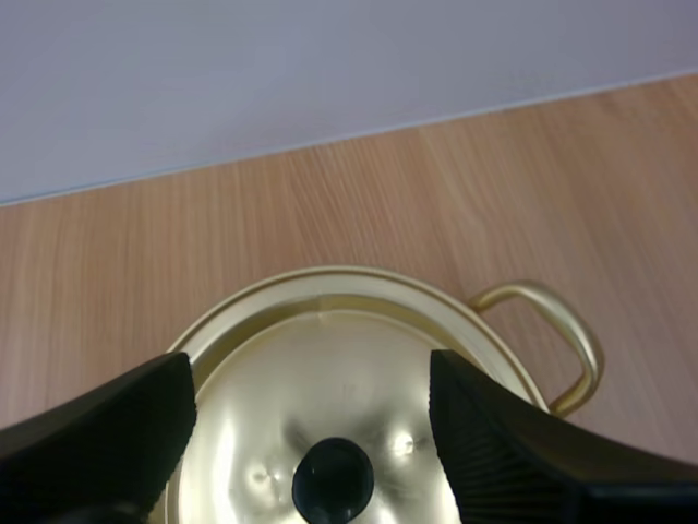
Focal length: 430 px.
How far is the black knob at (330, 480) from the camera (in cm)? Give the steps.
Actual size: about 2.6 cm
Edge pixels: (292, 480), (373, 480)
Apparent size = 373 - 292 = 81 px
Distance from the camera = focal length * actual size / apparent size = 430 * 2.6 / 81 = 13.8 cm
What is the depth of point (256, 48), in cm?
21.6
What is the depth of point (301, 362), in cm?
18.1
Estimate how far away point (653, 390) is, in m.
0.225
